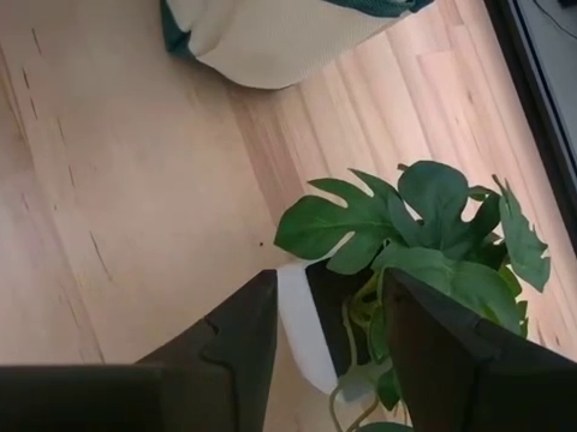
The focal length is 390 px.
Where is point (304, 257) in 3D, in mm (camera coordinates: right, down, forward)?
(6, 15, 137)

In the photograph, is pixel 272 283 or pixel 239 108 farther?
pixel 239 108

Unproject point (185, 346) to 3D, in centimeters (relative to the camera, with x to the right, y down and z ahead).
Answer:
(-1.7, 2.1, 6.4)

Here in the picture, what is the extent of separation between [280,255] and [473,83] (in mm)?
236

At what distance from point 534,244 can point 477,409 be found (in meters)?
0.118

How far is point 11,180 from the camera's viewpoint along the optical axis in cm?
18.9

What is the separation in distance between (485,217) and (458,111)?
204mm

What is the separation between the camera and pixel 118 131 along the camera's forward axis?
8.35 inches

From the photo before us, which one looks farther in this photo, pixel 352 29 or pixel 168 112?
pixel 168 112

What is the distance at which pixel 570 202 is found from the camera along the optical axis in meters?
0.353

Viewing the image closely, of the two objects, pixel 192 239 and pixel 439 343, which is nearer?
pixel 439 343

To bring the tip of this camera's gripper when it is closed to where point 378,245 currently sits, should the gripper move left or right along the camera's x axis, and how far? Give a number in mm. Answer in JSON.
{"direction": "right", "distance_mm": 19}

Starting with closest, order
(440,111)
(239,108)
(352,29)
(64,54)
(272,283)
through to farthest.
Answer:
(272,283) < (352,29) < (64,54) < (239,108) < (440,111)

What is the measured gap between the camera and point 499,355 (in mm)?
60

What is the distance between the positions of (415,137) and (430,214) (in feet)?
0.556

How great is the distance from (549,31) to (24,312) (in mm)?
2366

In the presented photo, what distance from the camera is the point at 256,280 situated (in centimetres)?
9.8

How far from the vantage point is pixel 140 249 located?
20.7 centimetres

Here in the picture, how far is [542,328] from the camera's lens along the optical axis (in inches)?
12.73

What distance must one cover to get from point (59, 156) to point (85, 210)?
0.030 meters

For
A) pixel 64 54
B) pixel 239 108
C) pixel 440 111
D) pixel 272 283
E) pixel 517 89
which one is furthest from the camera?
pixel 517 89

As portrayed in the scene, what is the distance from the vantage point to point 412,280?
0.320ft

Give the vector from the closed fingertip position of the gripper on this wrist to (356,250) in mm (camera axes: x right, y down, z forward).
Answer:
(11, -7, 24)

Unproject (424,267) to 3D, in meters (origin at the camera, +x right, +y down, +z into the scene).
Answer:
(0.044, 0.016, 0.124)

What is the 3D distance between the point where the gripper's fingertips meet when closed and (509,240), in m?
0.076

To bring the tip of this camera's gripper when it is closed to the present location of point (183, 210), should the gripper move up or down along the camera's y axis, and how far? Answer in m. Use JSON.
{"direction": "up", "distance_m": 0.022}

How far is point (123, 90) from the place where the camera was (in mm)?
216
